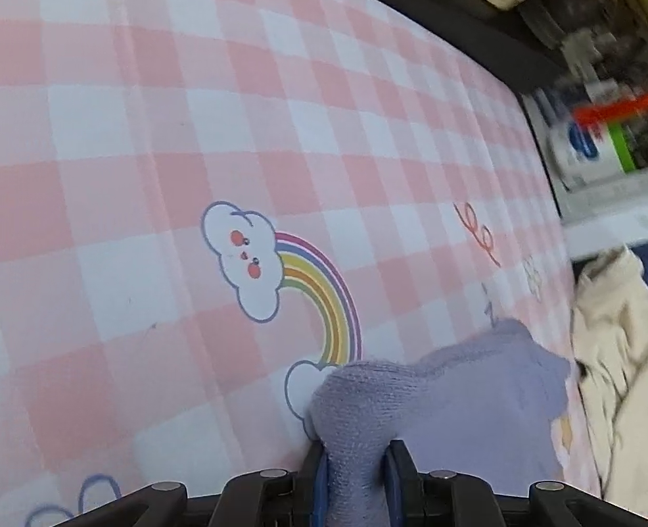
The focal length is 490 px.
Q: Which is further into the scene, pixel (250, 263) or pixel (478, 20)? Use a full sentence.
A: Of pixel (250, 263) and pixel (478, 20), the one sitting further away is pixel (478, 20).
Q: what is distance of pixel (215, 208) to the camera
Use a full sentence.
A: The distance from the camera to pixel (215, 208) is 15.7 cm.
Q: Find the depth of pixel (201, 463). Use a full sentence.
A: The distance between the camera and pixel (201, 463) comes out to 12.6 cm.
